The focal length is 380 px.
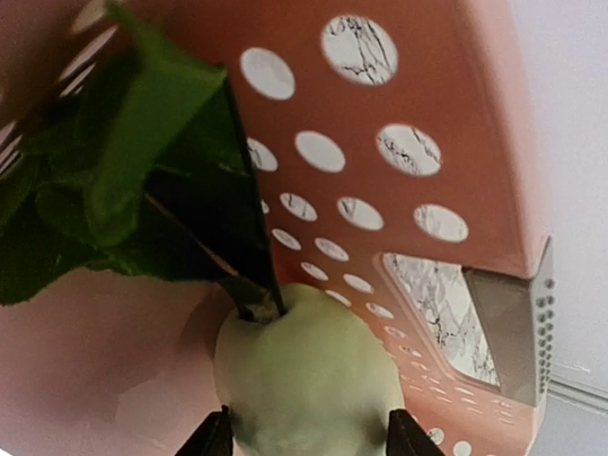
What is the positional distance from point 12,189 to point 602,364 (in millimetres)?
671

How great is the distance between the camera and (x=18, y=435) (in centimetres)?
7.1

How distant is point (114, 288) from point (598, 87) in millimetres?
281

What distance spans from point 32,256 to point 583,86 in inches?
11.50

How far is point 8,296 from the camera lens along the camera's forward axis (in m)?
0.07

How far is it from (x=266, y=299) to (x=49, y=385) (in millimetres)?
63

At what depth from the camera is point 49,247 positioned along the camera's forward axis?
70mm

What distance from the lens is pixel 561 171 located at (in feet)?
0.85

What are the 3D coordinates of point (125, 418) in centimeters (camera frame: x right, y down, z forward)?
(-5.2, 5.6, 9.4)

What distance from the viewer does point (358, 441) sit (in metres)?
0.09

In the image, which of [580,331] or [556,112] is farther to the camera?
[580,331]

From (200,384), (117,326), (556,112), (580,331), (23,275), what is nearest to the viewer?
(23,275)

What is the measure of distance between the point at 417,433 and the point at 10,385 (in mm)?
99

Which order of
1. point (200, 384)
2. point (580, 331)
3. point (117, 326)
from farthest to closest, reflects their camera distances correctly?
1. point (580, 331)
2. point (200, 384)
3. point (117, 326)

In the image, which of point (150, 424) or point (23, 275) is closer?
point (23, 275)

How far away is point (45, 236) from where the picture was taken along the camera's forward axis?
0.07m

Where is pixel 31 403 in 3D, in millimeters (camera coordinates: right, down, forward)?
(-71, 45, 74)

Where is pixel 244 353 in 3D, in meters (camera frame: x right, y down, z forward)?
(-0.015, 0.033, 0.094)

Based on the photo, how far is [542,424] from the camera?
542mm

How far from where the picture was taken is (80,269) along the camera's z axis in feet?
0.26

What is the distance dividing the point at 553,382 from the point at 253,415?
0.72m

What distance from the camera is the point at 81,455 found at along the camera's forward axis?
0.08 metres

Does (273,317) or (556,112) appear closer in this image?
(273,317)
